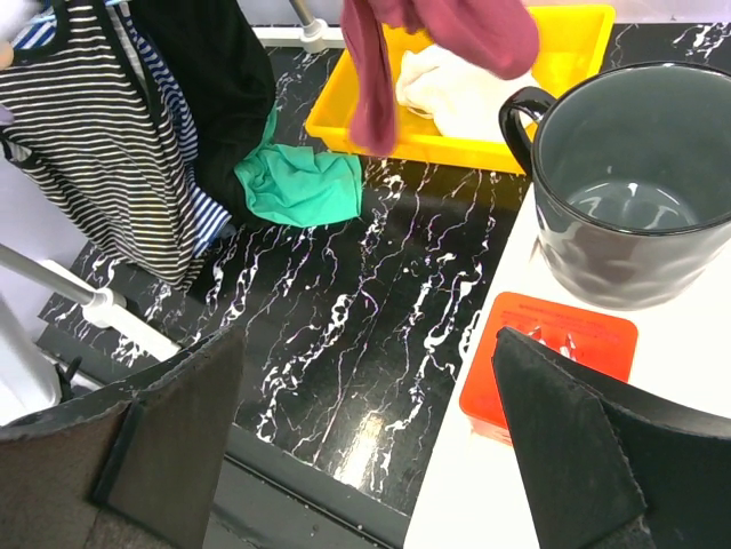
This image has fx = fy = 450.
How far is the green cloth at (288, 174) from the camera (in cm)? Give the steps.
True size ~ 17.7 cm
Endpoints: (251, 153), (356, 215)
Apparent size = sqrt((356 - 251)**2 + (215 - 153)**2) = 122 px
Distance = focal length * true size / apparent size = 450 * 17.7 / 122 = 65.3 cm
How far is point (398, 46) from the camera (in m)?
0.74
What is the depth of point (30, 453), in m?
0.06
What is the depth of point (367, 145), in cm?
50.7
